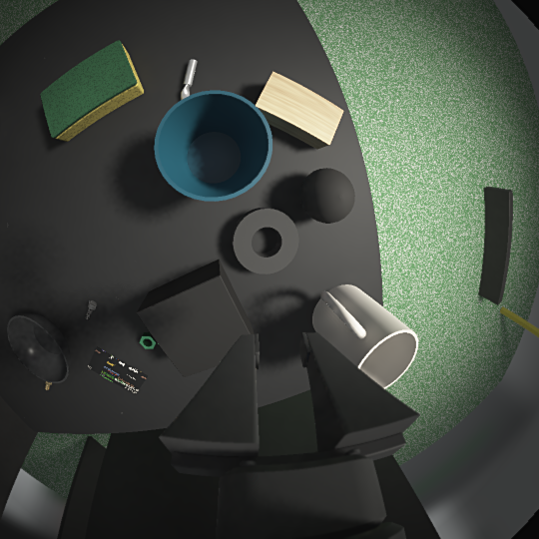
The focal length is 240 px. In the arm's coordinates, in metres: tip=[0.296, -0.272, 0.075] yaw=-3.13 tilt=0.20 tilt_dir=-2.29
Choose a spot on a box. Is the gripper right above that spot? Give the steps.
Box: pixel (196, 318)
Where the gripper would land: (247, 267)
Gap right in the image ≈ -0.054 m
Gap up in the image ≈ -0.038 m
Image right, in the arm's axes = (cos(yaw), sin(yaw)) = (cos(-3.13), sin(-3.13)) = (-1.000, -0.012)
Image up, in the arm's axes = (-sin(yaw), cos(yaw)) = (0.012, -1.000)
Move = gap right × image right + gap up × image up = -0.054 × (-1.000, -0.012) + (-0.038) × (0.012, -1.000) = (0.054, 0.039) m
Target = tip + move = (0.296, -0.272) + (0.054, 0.039) = (0.350, -0.233) m
Distance to move = √(0.054² + 0.039²) = 0.067 m
Lined up (within 0.02 m)? 0.067 ≥ 0.02, so no
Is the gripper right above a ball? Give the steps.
Ball: pixel (327, 196)
Where the gripper would land: (247, 267)
Gap right in the image ≈ 0.069 m
Gap up in the image ≈ 0.074 m
Image right, in the arm's axes = (cos(yaw), sin(yaw)) = (cos(-3.13), sin(-3.13)) = (-1.000, -0.012)
Image up, in the arm's axes = (-sin(yaw), cos(yaw)) = (0.012, -1.000)
Move = gap right × image right + gap up × image up = 0.069 × (-1.000, -0.012) + 0.074 × (0.012, -1.000) = (-0.068, -0.075) m
Target = tip + move = (0.296, -0.272) + (-0.068, -0.075) = (0.228, -0.347) m
Distance to move = √((-0.068)² + (-0.075)²) = 0.101 m
Lined up (within 0.02 m)? 0.101 ≥ 0.02, so no
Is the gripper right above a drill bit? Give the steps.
Drill bit: pixel (189, 78)
Where the gripper would land: (247, 267)
Gap right in the image ≈ -0.056 m
Gap up in the image ≈ 0.204 m
Image right, in the arm's axes = (cos(yaw), sin(yaw)) = (cos(-3.13), sin(-3.13)) = (-1.000, -0.012)
Image up, in the arm's axes = (-sin(yaw), cos(yaw)) = (0.012, -1.000)
Move = gap right × image right + gap up × image up = -0.056 × (-1.000, -0.012) + 0.204 × (0.012, -1.000) = (0.058, -0.203) m
Target = tip + move = (0.296, -0.272) + (0.058, -0.203) = (0.354, -0.475) m
Distance to move = √(0.058² + (-0.203)²) = 0.211 m
Lined up (within 0.02 m)? 0.211 ≥ 0.02, so no
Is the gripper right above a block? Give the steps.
Block: pixel (298, 111)
Where the gripper would land: (247, 267)
Gap right in the image ≈ 0.050 m
Gap up in the image ≈ 0.159 m
Image right, in the arm's axes = (cos(yaw), sin(yaw)) = (cos(-3.13), sin(-3.13)) = (-1.000, -0.012)
Image up, in the arm's axes = (-sin(yaw), cos(yaw)) = (0.012, -1.000)
Move = gap right × image right + gap up × image up = 0.050 × (-1.000, -0.012) + 0.159 × (0.012, -1.000) = (-0.048, -0.160) m
Target = tip + move = (0.296, -0.272) + (-0.048, -0.160) = (0.248, -0.432) m
Distance to move = √((-0.048)² + (-0.160)²) = 0.167 m
Lined up (within 0.02 m)? 0.167 ≥ 0.02, so no
